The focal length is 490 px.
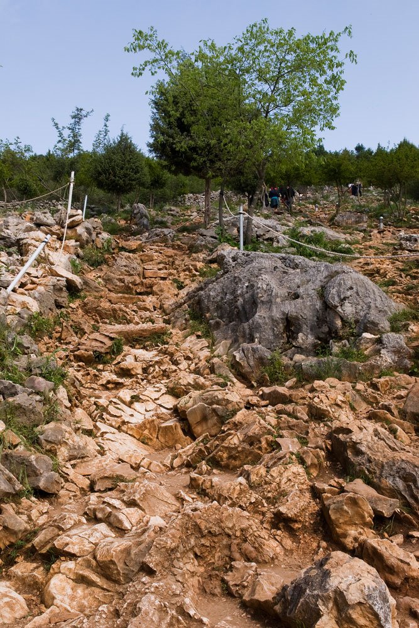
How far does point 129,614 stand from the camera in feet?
9.90

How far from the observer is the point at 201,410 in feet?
19.3

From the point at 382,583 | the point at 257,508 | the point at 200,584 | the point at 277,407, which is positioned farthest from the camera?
the point at 277,407

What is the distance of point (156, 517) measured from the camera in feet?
13.0

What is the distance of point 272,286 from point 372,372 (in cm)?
245

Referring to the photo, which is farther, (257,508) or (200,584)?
(257,508)

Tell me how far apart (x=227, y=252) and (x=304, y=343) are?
12.4 ft

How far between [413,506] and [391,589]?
36.5 inches

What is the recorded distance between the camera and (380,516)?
401 cm

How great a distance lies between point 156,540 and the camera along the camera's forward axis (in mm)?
3590

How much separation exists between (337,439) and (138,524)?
214 cm

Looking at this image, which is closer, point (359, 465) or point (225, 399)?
point (359, 465)

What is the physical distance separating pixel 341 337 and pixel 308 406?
1896 millimetres

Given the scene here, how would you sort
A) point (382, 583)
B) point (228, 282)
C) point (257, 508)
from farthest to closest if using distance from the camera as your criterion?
point (228, 282)
point (257, 508)
point (382, 583)

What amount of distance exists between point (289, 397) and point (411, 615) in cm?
314

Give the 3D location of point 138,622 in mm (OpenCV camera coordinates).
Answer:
(-423, 1836, 2924)

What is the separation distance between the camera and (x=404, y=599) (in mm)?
3172

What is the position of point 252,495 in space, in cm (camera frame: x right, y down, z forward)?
(38, 161, 437)

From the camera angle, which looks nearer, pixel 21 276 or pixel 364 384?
pixel 364 384

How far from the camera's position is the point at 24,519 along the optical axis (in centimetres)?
388

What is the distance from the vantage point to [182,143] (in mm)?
15602

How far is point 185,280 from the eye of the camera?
11133 mm

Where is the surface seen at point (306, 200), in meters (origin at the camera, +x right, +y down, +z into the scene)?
(6.68, -7.87, 33.88)
